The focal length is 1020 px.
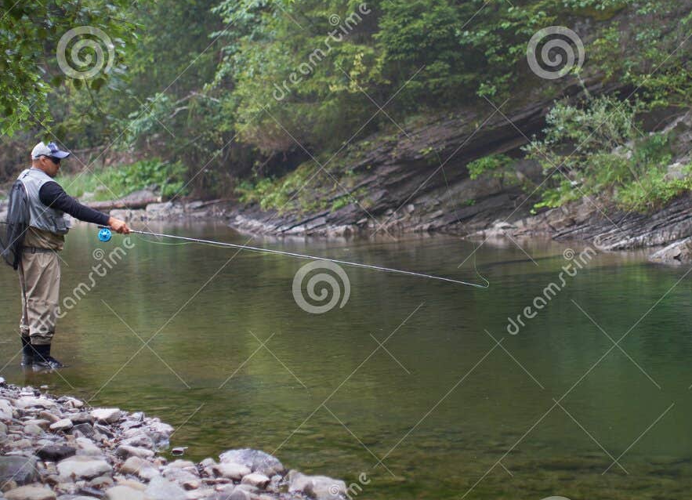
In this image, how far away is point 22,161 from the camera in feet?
134

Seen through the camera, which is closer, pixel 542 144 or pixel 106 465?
pixel 106 465

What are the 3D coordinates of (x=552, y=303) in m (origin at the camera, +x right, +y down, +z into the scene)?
(2.40, 0.63, 11.73)

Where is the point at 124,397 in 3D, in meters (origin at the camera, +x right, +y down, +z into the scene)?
(-1.69, 1.13, 8.09)

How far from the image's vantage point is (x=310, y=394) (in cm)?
800

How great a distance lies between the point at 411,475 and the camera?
589 cm

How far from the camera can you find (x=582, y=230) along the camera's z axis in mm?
19118

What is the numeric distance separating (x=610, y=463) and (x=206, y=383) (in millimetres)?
3743

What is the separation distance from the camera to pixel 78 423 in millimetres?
7063

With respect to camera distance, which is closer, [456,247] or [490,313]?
[490,313]

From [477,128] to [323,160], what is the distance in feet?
15.6

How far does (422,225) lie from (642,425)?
656 inches

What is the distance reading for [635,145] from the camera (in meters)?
19.9

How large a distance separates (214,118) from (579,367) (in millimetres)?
23360

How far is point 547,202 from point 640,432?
48.9ft

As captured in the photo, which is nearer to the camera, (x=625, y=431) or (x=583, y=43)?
(x=625, y=431)

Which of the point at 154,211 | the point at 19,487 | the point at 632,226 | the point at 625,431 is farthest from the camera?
the point at 154,211

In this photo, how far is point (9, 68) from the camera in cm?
626

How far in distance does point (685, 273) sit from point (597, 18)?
1139cm

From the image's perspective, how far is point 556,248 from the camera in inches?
696

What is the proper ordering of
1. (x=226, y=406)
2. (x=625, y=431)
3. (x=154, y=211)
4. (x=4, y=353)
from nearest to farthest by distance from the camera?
(x=625, y=431) < (x=226, y=406) < (x=4, y=353) < (x=154, y=211)

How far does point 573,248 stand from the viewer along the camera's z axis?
17.6 meters

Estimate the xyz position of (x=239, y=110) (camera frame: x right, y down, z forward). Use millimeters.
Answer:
(-2897, -3812, 27984)
